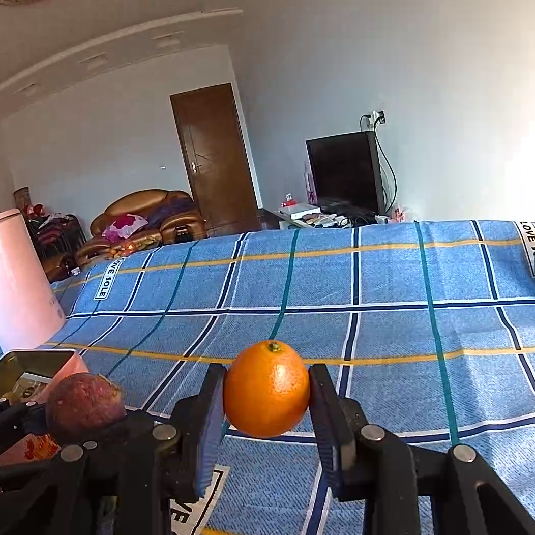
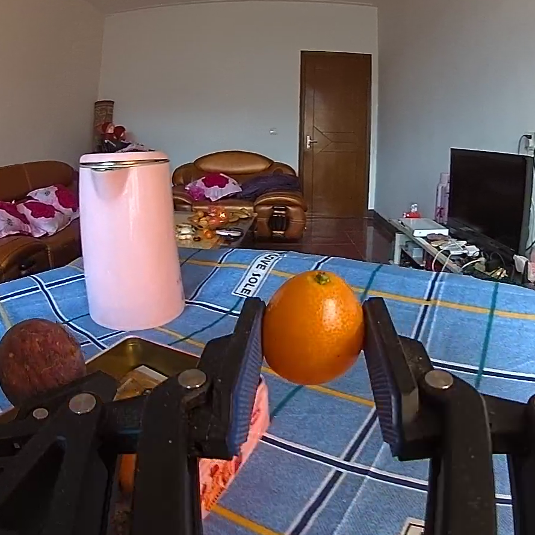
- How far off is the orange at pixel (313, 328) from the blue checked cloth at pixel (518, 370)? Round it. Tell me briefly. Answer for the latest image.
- Estimated: 0.32 m.
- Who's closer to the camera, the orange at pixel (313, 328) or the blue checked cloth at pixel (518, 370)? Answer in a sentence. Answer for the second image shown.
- That would be the orange.
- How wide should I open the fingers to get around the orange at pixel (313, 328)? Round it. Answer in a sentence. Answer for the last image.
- I'd say 0.03 m.
